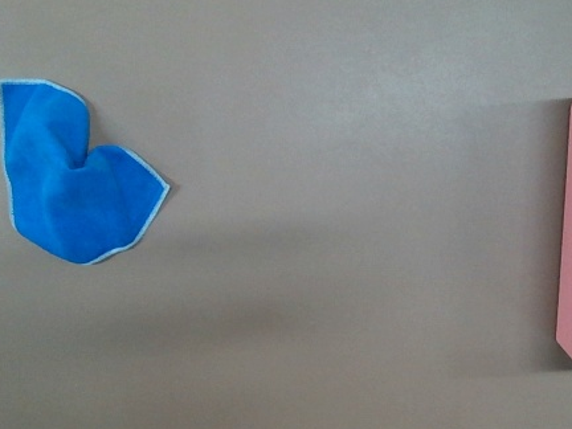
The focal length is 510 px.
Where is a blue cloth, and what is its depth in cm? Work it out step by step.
Location: (84, 204)
Opposite edges: (0, 116), (131, 247)
Span in pixels = sqrt((131 - 0)^2 + (247 - 116)^2) = 185 px
Real span: about 21.5 cm
Distance from the camera = focal length * real span / span in pixels = 510 * 21.5 / 185 = 59.3 cm
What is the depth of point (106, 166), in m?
0.587
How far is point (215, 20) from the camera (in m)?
0.576
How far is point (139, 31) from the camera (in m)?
0.580
